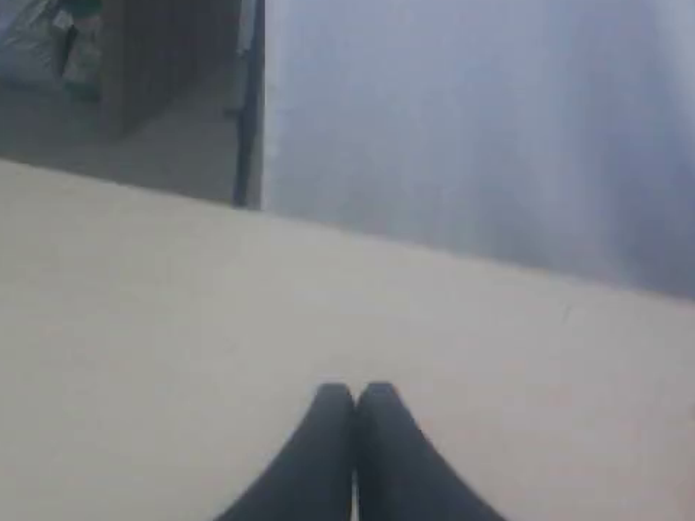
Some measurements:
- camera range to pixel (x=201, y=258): 58.6 centimetres
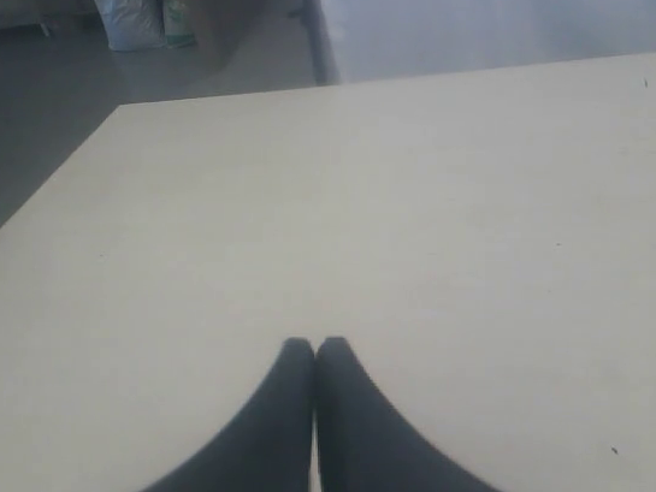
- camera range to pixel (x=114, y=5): 229.8 centimetres
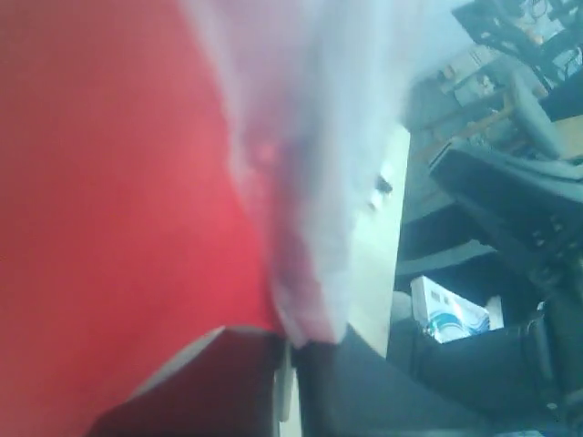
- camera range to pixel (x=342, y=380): 6.6 centimetres
